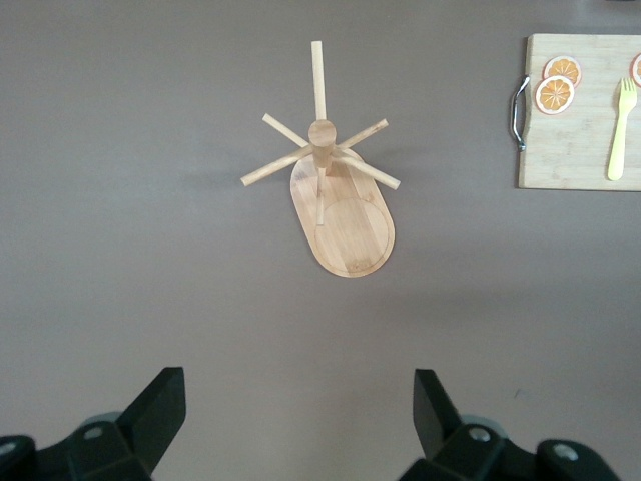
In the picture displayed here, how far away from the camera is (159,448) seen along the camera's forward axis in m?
0.129

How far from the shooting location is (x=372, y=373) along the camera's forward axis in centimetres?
66.2

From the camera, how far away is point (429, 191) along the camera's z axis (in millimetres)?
635

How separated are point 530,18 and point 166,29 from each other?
1.894 feet

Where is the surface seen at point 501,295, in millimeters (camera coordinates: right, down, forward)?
(299, 85, 650)

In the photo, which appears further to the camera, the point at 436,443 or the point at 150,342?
the point at 150,342

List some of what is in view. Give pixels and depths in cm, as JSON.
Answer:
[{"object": "rack", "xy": [341, 201], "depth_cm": 62.5}, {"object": "bamboo cutting board", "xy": [577, 120], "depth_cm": 61.0}]

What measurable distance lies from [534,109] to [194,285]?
61.6cm

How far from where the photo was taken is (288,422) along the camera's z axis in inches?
26.37

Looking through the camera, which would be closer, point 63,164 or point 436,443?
point 436,443

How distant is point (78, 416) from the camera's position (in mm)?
666

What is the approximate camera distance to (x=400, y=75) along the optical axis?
2.030ft

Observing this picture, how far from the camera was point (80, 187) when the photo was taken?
2.070ft

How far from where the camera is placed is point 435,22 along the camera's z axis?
2.006 ft

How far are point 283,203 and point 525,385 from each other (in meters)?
0.516

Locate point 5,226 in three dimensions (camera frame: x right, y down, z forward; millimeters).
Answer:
(-525, -29, 635)

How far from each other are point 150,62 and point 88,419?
0.610m

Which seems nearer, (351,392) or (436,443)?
(436,443)
